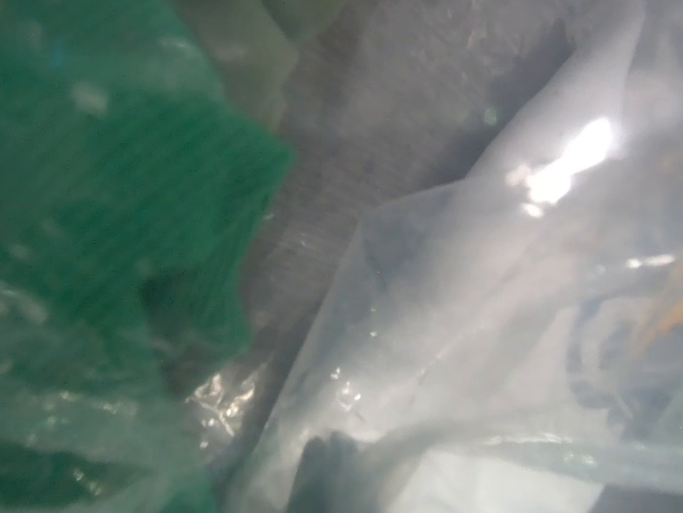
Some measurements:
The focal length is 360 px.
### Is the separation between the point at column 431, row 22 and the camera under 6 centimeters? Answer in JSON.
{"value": false}

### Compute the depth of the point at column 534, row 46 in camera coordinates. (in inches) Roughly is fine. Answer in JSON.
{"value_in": 5}

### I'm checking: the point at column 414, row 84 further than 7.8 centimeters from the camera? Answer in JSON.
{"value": true}

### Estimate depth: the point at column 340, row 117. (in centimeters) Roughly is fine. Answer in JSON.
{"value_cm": 9}

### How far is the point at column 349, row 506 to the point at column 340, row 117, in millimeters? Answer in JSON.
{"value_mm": 82}

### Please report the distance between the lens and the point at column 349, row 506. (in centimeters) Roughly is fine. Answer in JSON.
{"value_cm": 7}

